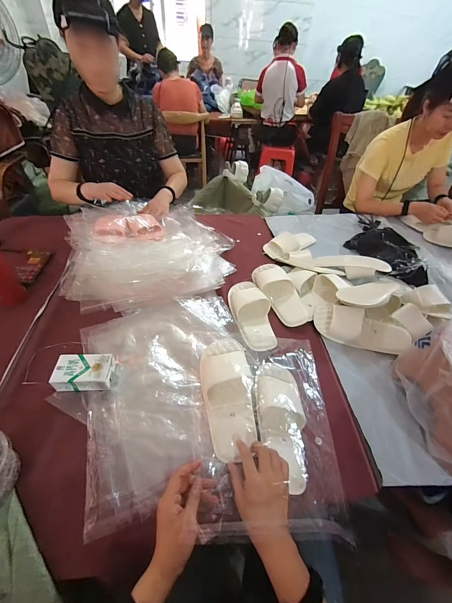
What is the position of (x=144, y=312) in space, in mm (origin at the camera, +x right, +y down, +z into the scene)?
(-211, 29, 674)

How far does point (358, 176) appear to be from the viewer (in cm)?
115.9

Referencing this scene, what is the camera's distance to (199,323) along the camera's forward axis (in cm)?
63.7

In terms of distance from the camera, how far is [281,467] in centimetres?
40.8

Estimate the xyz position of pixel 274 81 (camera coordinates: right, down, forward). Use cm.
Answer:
(34.2, -155.4, 183.2)

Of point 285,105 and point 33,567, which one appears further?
point 285,105

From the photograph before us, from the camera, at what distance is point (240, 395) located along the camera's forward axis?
1.680 feet

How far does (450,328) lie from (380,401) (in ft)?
0.698

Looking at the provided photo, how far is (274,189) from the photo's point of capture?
115.9 centimetres

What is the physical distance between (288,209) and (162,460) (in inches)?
49.16

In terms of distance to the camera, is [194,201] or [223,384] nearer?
[223,384]

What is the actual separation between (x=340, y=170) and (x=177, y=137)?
4.156 feet

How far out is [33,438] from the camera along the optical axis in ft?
1.555

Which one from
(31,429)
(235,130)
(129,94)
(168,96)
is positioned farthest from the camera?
(235,130)

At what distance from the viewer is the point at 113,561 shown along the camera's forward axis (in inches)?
14.59

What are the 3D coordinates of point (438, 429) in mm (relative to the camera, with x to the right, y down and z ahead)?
(374, 225, 457)

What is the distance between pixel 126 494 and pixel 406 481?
1.605 feet

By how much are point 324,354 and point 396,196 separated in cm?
103.4

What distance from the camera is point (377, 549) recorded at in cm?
81.8

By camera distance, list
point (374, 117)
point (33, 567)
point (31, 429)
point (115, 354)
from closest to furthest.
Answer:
point (33, 567)
point (31, 429)
point (115, 354)
point (374, 117)

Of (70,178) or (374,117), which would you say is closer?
(70,178)

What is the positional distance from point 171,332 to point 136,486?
1.002ft

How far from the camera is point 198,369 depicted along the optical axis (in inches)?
22.03
